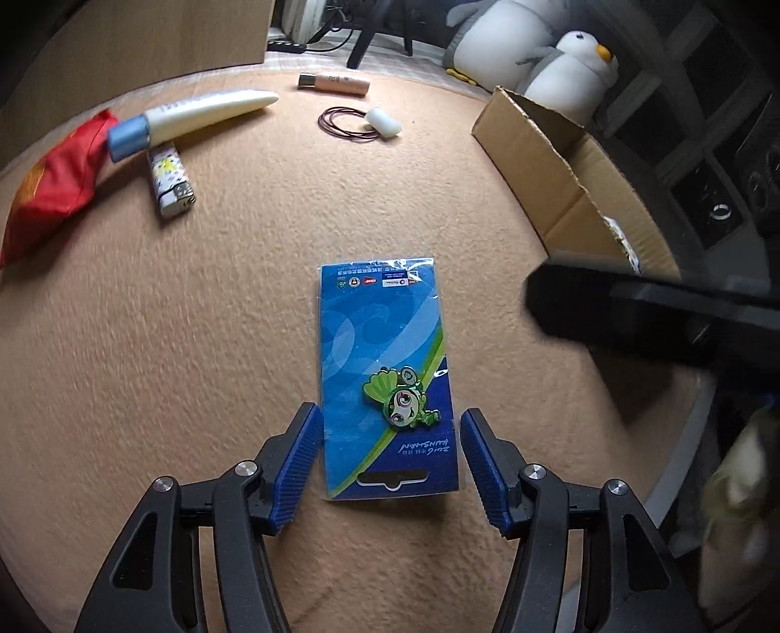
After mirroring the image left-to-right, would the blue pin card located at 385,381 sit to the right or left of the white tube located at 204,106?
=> left
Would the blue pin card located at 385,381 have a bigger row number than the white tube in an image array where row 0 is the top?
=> yes
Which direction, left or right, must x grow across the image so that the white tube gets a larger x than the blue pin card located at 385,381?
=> left
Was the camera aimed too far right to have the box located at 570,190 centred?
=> no
